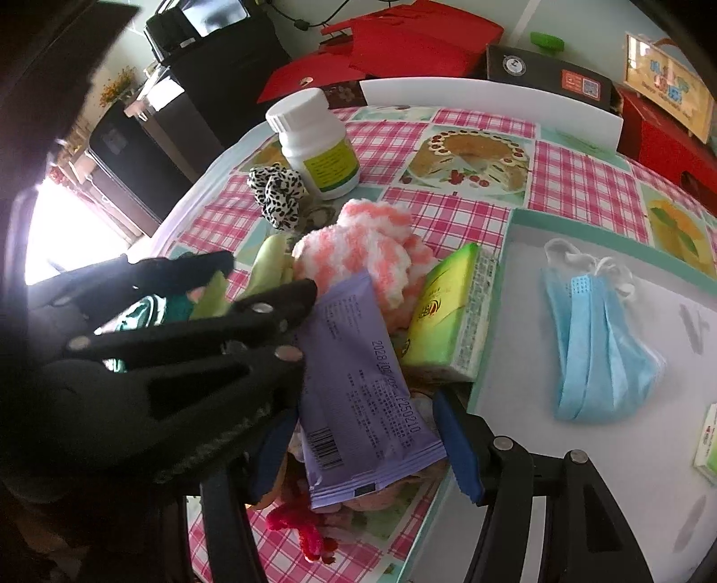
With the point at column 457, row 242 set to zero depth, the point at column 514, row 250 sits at -2.5 cm.
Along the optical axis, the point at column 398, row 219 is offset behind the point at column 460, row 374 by 5.0 cm.
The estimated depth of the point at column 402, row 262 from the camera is 13.9 cm.
